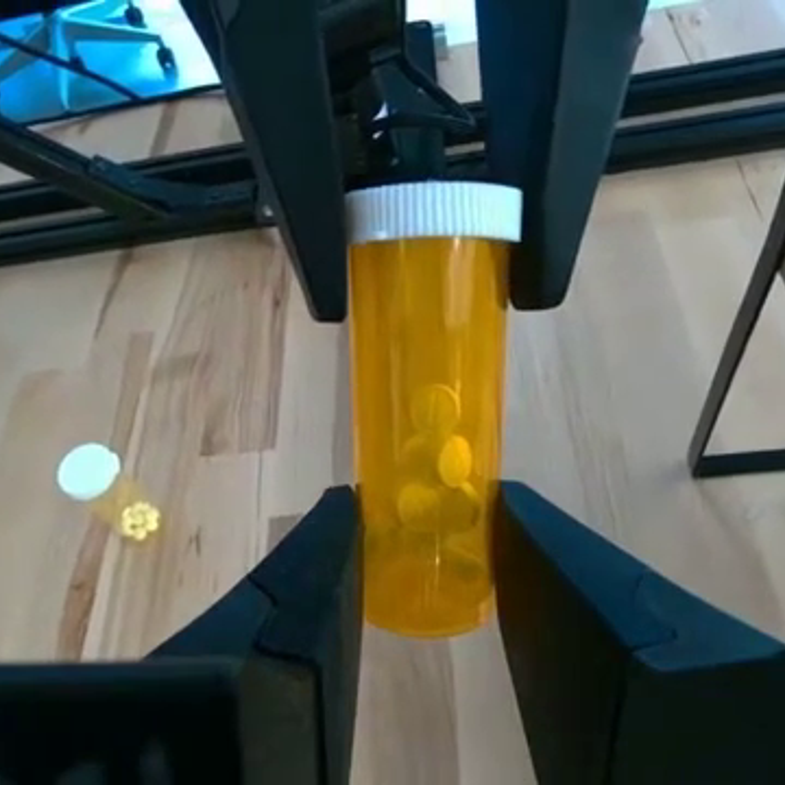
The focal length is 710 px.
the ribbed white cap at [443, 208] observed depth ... 9.0 cm.
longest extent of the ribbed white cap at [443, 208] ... 2.3 cm.
